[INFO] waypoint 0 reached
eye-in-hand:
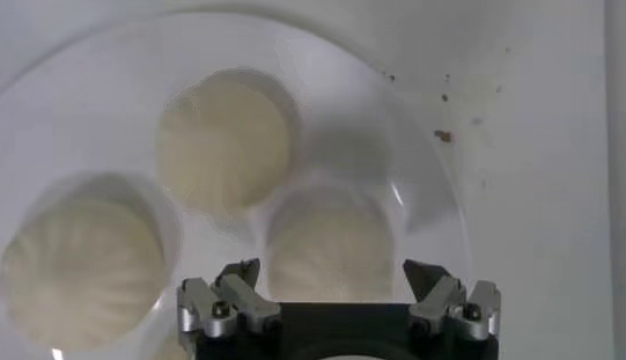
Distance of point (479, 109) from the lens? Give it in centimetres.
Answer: Looks like 28.9 cm.
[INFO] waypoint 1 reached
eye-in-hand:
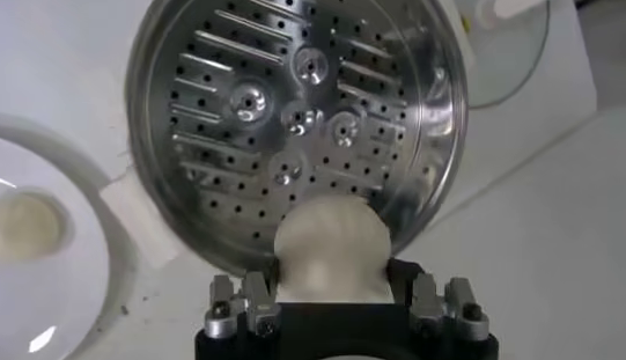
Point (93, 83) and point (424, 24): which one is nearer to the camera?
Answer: Point (424, 24) is nearer.
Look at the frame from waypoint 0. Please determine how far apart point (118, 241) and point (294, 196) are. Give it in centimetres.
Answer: About 10.7 cm, straight-line.
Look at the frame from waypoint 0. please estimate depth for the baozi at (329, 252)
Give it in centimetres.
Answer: The camera is 25.2 cm from the baozi at (329, 252).
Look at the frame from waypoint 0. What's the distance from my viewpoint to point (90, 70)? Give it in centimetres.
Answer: 21.9 cm, roughly.
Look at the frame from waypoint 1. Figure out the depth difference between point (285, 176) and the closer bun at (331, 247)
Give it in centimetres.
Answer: The gap is 17.3 cm.
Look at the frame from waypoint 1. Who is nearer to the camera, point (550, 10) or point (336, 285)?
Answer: point (336, 285)
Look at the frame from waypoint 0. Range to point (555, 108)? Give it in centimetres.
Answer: I'd estimate 30.2 cm.
